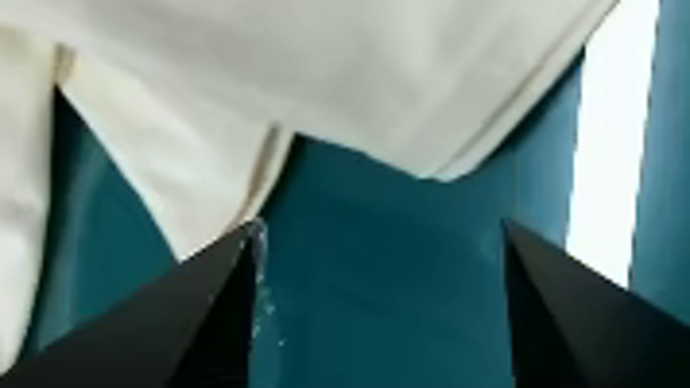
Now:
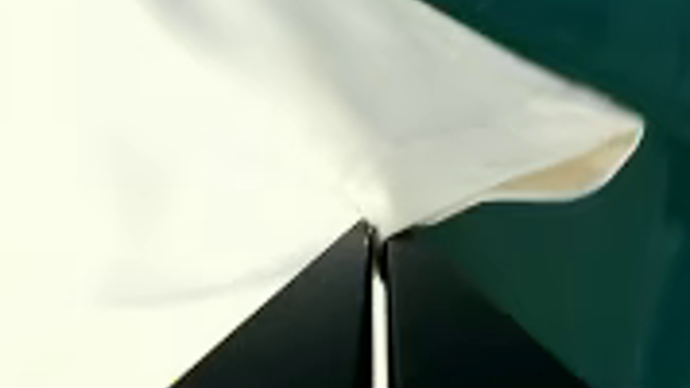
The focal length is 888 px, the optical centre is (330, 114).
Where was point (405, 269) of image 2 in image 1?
on the gripper
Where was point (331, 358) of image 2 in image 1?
on the gripper
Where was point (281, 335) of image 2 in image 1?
on the gripper
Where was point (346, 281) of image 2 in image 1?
on the gripper
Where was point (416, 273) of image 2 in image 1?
on the gripper
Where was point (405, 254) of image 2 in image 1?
on the gripper
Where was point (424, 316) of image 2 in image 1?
on the gripper
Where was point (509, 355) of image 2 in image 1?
on the gripper
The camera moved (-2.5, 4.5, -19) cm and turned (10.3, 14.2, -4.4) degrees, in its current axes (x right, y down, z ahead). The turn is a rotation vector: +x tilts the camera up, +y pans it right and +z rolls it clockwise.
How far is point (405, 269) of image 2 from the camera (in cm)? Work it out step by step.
Same point in image 1: it moves with the camera, so can't triangulate
Depth by eye ≈ 14.3 cm
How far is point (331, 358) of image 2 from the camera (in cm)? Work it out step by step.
Same point in image 1: it moves with the camera, so can't triangulate
Depth by eye ≈ 11.3 cm
